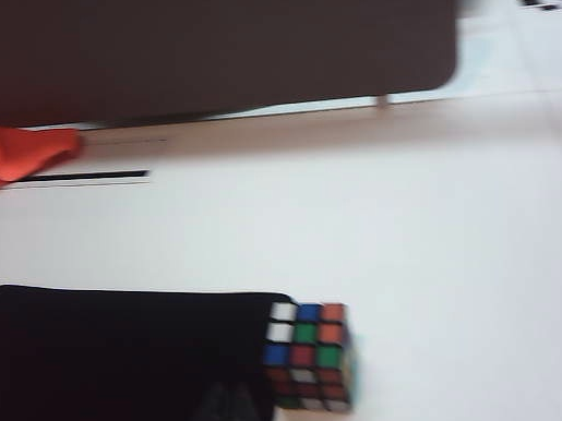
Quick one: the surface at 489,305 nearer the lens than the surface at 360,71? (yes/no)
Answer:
yes
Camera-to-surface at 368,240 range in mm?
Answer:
510 mm
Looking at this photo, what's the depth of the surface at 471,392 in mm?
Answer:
367 mm
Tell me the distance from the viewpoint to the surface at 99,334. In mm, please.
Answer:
480 mm
